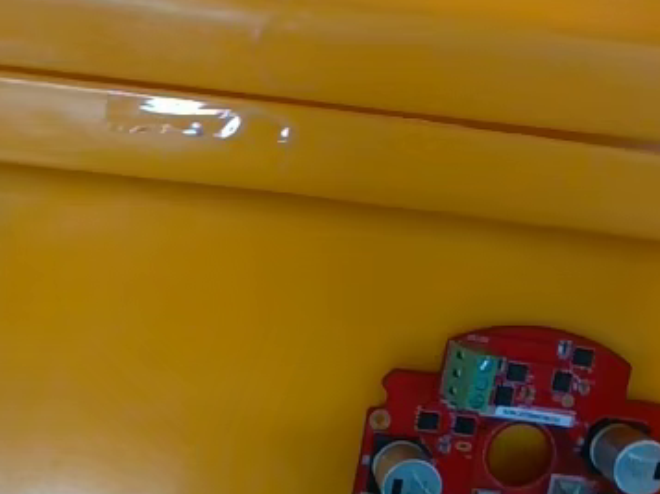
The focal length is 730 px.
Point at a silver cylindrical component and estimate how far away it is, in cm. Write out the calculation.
Location: (635, 463)
Endpoints: (616, 483), (645, 435)
Apparent span = sqrt((645 - 616)**2 + (483 - 435)**2) = 56 px
True span ~ 1.5 cm
Distance = focal length * true span / apparent span = 730 * 1.5 / 56 = 19.6 cm
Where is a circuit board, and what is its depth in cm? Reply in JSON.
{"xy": [492, 483], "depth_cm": 21.0}
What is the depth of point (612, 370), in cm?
20.6
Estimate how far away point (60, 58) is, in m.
0.120
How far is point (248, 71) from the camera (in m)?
0.120
